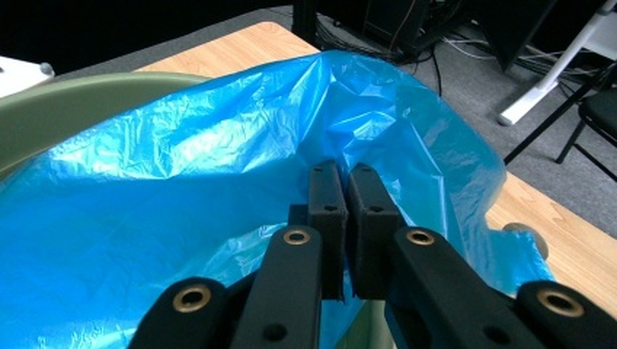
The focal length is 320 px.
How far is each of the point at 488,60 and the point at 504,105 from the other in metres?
0.37

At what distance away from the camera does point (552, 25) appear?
5.432 feet

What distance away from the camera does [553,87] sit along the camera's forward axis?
59.63 inches

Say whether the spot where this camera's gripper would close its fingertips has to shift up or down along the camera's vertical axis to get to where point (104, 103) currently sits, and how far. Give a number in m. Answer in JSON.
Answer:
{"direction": "up", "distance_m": 0.048}

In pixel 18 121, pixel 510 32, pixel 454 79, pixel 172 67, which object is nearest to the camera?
pixel 18 121

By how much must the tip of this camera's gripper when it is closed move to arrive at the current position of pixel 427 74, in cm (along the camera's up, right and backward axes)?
(50.7, 58.6, -145.1)

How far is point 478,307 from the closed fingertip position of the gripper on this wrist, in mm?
66

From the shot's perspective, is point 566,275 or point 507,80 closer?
point 566,275

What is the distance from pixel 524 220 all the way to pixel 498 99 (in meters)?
1.35

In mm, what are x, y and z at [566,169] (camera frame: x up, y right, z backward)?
(23, 1013, -1221)

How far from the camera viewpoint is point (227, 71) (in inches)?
19.61

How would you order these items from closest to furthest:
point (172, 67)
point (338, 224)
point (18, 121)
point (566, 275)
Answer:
point (338, 224) < point (18, 121) < point (566, 275) < point (172, 67)

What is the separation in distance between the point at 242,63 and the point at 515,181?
0.43 m

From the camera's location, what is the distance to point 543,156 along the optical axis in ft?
4.13

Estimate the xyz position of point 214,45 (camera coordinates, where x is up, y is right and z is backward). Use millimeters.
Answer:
(222, -159, -540)

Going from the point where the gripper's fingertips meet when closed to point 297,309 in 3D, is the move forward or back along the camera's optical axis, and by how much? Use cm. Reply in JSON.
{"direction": "back", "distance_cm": 6.1}

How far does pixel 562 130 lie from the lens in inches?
53.72

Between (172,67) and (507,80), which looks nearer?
(172,67)

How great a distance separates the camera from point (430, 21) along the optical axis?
1626mm

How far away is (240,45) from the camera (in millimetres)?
545

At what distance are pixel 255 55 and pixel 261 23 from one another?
0.10 metres

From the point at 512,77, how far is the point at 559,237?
5.124 feet

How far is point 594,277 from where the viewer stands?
32.8 cm

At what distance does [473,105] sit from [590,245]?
1.25 meters

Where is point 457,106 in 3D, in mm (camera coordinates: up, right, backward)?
(311, 682, -1427)

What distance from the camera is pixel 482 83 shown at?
1551 mm

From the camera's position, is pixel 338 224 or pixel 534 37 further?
pixel 534 37
